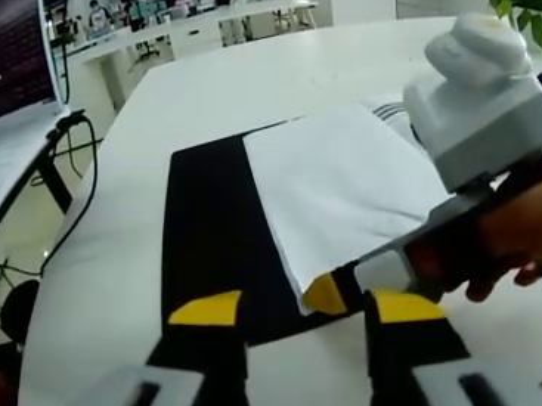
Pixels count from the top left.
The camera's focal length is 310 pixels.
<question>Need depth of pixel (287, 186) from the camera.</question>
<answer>33.8 cm.</answer>
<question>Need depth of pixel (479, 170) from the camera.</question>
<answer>10.4 cm.</answer>
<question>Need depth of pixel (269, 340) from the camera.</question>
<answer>21.3 cm.</answer>
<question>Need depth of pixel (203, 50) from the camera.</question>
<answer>215.8 cm.</answer>
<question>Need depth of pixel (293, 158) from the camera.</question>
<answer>37.5 cm.</answer>
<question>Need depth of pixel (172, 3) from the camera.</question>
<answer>362.6 cm.</answer>
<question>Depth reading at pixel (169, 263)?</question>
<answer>28.6 cm.</answer>
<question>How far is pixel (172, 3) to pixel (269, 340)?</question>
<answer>470.2 cm.</answer>
